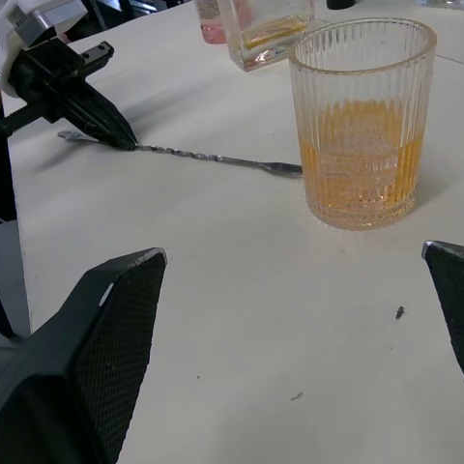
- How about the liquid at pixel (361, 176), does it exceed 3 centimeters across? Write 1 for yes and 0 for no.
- 1
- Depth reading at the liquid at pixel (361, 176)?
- 19.3 centimeters
